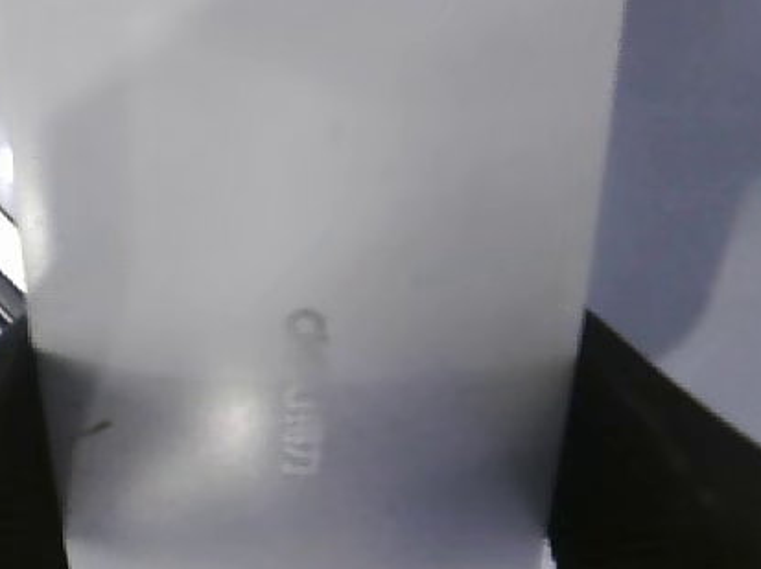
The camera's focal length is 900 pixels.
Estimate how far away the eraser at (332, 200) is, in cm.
9.0
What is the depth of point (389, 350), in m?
0.096
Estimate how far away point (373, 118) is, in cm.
8.7
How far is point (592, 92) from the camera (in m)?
0.086
